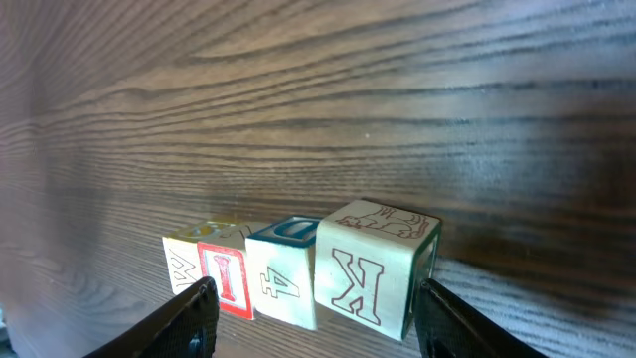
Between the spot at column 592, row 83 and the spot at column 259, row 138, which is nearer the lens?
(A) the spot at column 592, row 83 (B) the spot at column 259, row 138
A
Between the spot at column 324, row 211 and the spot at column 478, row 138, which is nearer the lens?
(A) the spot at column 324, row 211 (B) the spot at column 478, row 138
B
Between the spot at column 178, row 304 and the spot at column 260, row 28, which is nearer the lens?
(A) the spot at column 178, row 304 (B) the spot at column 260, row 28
A
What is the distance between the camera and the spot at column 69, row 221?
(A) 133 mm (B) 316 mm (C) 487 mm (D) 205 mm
B
